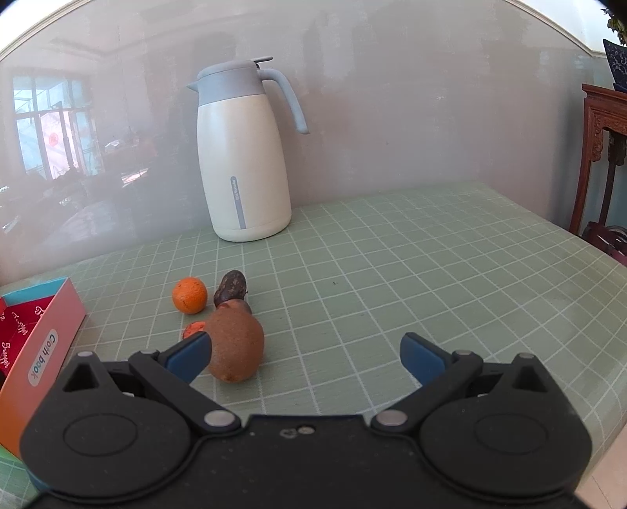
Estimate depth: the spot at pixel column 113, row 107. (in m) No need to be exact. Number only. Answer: 0.38
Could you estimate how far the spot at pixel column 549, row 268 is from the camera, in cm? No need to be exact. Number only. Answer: 28
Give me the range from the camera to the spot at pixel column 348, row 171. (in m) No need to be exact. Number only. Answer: 0.54
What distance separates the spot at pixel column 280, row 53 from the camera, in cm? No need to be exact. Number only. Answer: 41
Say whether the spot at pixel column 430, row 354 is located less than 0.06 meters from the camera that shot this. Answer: No
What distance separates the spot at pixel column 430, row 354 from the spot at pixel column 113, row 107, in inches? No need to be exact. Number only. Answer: 23
